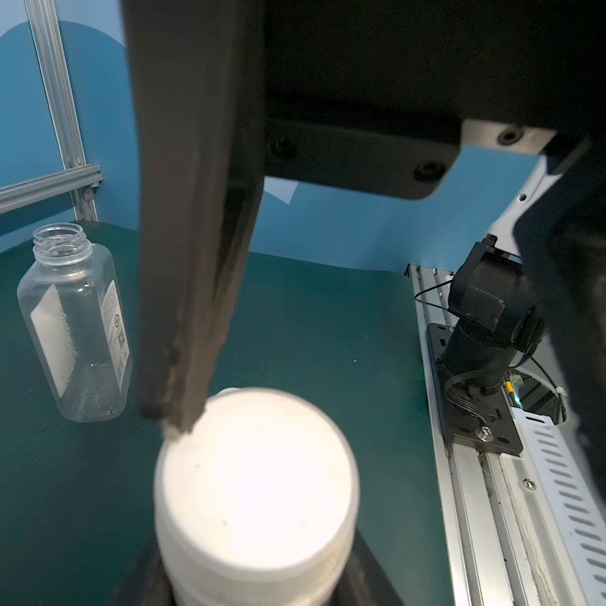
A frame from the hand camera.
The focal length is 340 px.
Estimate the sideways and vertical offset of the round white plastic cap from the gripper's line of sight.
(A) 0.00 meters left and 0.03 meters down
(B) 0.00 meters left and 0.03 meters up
B
